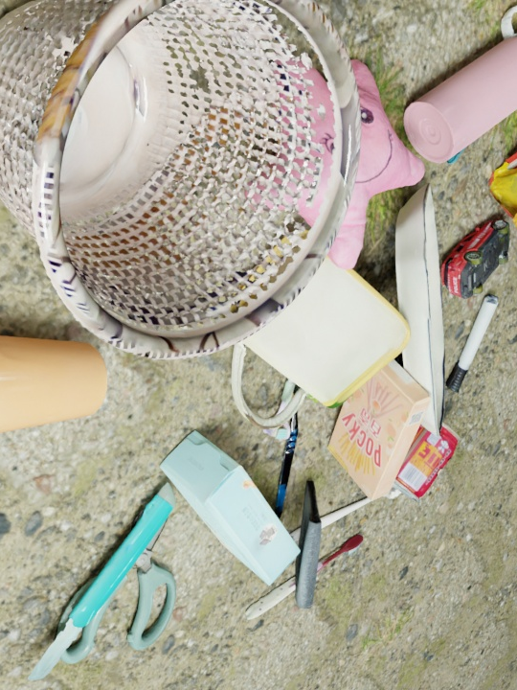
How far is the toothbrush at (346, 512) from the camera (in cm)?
105.7
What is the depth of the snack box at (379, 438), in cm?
92.7
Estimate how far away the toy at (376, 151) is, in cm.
74.7
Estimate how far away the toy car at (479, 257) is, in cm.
100.3
